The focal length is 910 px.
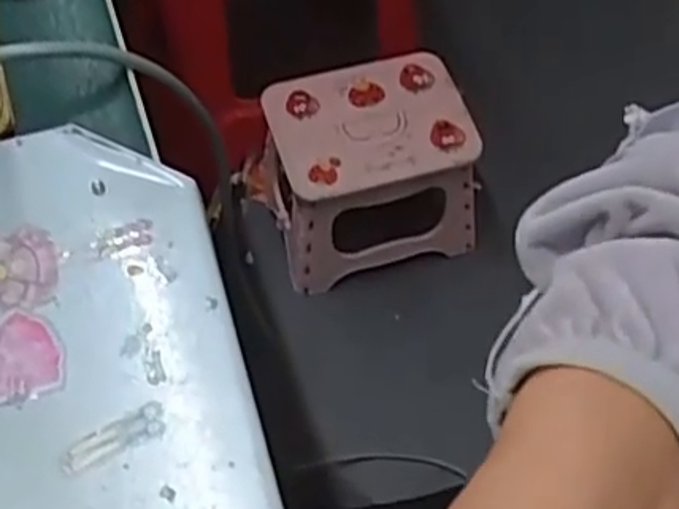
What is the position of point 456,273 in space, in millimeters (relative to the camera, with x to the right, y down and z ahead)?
(152, 25, 1180)

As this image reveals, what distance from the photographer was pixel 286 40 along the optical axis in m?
1.451

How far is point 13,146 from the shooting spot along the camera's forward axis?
1.039 ft

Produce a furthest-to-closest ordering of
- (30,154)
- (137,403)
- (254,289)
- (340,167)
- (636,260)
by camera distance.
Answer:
(254,289) → (340,167) → (30,154) → (137,403) → (636,260)

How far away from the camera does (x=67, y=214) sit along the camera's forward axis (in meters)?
0.302

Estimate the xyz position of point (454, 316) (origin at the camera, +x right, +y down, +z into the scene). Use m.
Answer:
(0.147, 0.079, 1.152)

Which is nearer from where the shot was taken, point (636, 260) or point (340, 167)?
point (636, 260)

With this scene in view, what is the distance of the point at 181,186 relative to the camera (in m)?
0.308

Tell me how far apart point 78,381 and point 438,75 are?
2.768 ft

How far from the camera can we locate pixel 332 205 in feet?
3.311

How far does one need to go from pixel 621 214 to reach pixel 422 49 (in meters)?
0.873

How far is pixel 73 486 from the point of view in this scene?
0.253m

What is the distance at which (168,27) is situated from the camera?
1.043 m

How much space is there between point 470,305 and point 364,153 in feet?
0.910

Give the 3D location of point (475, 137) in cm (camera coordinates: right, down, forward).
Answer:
(15.3, -13.2, 102.9)

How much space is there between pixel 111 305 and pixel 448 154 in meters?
0.774

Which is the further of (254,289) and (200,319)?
(254,289)

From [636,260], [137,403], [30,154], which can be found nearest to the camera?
[636,260]

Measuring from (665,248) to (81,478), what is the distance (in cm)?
16.7

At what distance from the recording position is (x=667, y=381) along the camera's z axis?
199 mm

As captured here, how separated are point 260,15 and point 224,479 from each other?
4.043 ft

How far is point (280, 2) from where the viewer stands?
135.7 cm

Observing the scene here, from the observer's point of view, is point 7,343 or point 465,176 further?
point 465,176
